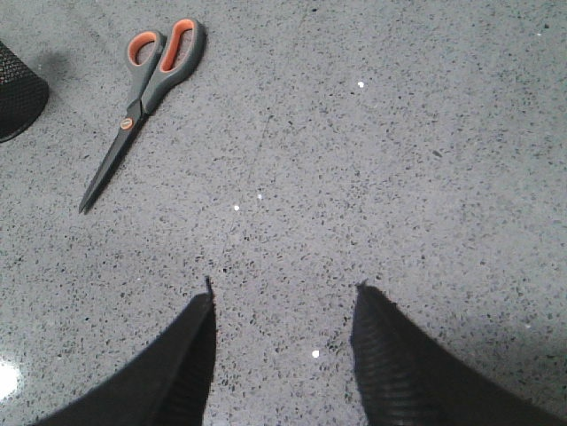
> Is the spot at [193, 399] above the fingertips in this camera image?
No.
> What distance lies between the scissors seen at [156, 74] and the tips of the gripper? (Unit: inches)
It's 12.4 inches.
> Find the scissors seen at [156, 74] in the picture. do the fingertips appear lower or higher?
In the picture, the fingertips appear lower than the scissors seen at [156, 74].
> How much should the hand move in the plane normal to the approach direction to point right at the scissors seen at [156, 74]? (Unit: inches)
Move 4.3 inches to the left and 1.7 inches up.
